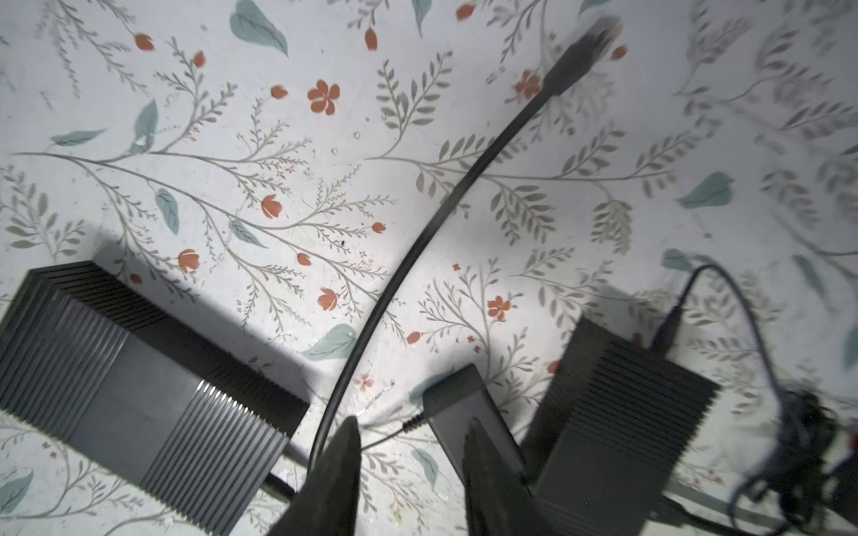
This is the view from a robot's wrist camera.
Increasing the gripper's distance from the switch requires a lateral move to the right.
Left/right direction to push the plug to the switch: left.
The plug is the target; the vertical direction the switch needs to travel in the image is up.
